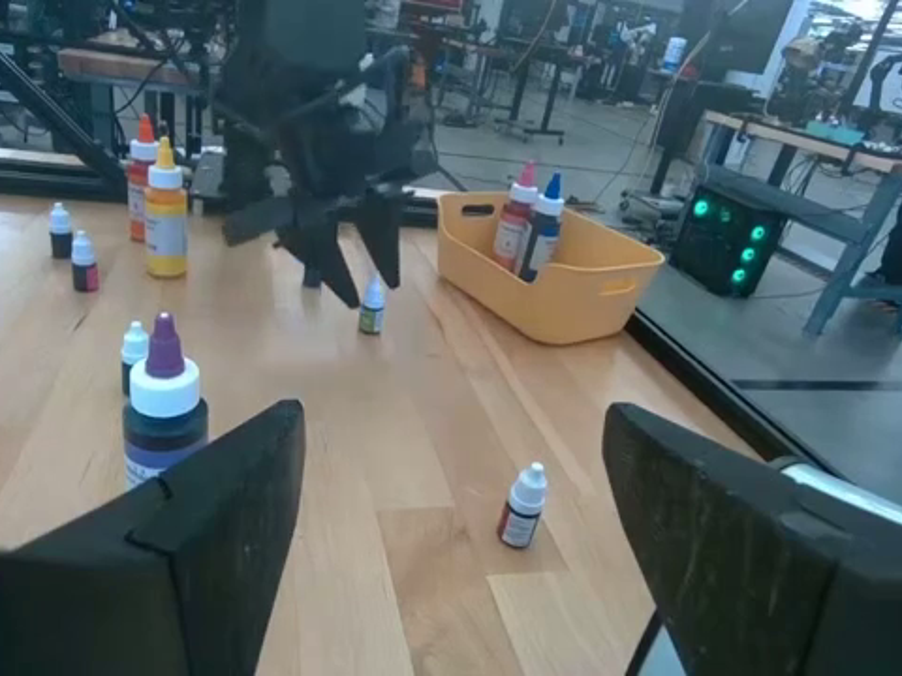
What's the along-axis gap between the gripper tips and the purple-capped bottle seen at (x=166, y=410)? Something like 118 millimetres.
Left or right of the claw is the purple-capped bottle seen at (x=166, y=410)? My answer: left.
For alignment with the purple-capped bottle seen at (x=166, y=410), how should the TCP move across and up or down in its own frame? It's 100 millimetres left and 57 millimetres down.
